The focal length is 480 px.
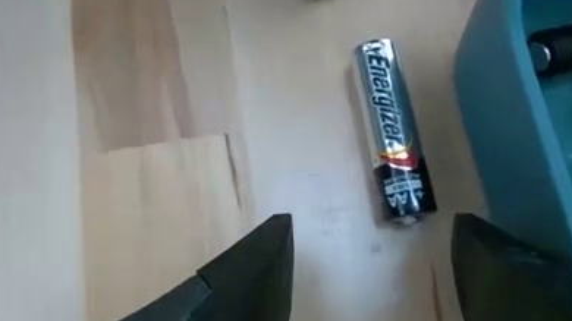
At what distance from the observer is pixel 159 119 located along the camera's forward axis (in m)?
0.13

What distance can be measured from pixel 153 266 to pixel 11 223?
0.121ft

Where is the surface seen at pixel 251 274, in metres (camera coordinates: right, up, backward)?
(-0.005, -0.018, -0.075)

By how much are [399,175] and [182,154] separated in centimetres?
5.8

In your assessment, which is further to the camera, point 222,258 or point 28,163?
point 28,163

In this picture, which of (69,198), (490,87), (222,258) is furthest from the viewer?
(69,198)

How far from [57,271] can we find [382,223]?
8.3 centimetres

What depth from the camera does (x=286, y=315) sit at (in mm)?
97

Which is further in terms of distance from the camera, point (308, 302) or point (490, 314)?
point (308, 302)

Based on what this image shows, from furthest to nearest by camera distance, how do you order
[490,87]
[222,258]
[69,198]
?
[69,198]
[490,87]
[222,258]

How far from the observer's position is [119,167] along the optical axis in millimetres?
129

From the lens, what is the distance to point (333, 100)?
0.14 m

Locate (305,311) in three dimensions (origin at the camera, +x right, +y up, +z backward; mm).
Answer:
(5, -38, -120)

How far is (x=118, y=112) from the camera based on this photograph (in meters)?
0.13

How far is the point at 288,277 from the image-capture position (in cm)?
9.7

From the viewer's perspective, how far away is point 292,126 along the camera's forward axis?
13.4 centimetres

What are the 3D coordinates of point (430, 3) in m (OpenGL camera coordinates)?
(0.046, 0.050, -0.147)

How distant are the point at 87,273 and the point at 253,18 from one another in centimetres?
8.3

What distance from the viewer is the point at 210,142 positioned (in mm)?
132

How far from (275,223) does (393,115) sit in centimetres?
4.8

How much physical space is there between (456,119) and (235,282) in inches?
3.61

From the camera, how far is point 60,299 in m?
0.12
